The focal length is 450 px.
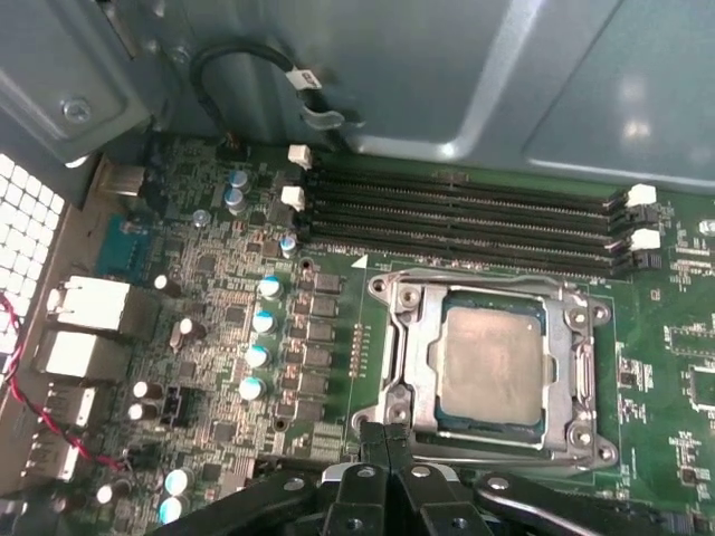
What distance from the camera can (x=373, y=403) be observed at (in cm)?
17.4

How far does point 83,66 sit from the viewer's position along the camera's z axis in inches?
5.02

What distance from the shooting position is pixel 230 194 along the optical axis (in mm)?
191

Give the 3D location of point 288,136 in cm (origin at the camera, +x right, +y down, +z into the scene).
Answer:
(-3.1, -6.3, 20.5)

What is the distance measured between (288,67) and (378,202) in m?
0.066

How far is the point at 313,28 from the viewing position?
5.88 inches

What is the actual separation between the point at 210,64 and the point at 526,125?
12.5 cm

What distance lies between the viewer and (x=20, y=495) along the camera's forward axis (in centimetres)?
14.8

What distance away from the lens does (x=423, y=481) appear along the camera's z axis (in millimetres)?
107

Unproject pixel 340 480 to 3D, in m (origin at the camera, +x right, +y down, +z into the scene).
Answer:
(-0.004, 0.052, 0.111)

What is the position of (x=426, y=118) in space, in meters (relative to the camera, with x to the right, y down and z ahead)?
(0.030, -0.066, 0.188)

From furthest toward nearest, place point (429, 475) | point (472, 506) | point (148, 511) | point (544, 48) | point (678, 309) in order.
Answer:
point (678, 309), point (148, 511), point (544, 48), point (429, 475), point (472, 506)

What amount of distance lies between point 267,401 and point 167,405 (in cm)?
3.7

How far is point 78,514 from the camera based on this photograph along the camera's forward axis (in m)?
0.161

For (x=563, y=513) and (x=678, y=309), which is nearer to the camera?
(x=563, y=513)

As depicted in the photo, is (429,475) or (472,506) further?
(429,475)

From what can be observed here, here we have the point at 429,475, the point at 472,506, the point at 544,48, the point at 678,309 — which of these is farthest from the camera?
the point at 678,309

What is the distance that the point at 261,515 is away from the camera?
9.3 centimetres

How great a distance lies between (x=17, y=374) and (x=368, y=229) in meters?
0.138

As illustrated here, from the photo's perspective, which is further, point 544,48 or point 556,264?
point 556,264

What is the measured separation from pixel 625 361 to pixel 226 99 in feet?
0.646

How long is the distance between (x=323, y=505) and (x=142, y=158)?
0.168m

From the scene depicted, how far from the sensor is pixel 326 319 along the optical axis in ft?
0.600
